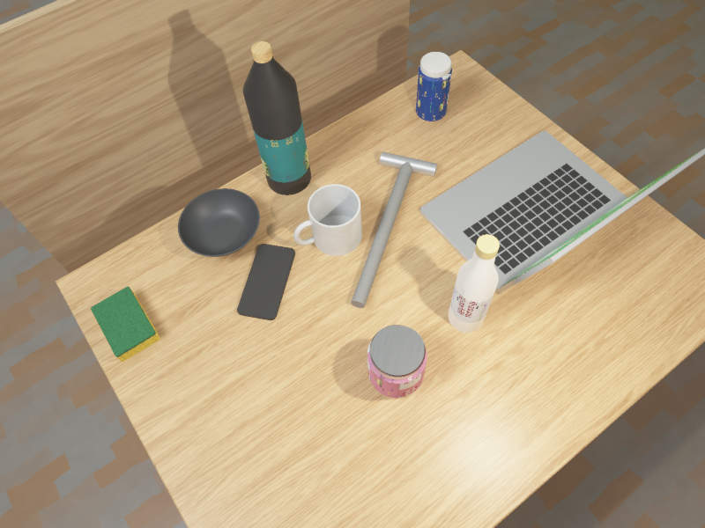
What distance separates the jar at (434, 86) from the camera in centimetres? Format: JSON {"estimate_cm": 111.1}
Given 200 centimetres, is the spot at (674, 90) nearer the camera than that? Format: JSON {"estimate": false}
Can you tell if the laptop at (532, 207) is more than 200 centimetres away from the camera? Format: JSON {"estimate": false}
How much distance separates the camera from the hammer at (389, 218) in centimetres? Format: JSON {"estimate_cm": 105.1}
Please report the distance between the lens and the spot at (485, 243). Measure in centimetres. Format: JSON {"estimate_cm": 77.5}
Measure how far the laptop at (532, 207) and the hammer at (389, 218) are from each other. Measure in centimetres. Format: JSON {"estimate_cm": 26.9}
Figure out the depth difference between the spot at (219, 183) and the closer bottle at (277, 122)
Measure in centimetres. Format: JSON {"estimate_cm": 47.8}
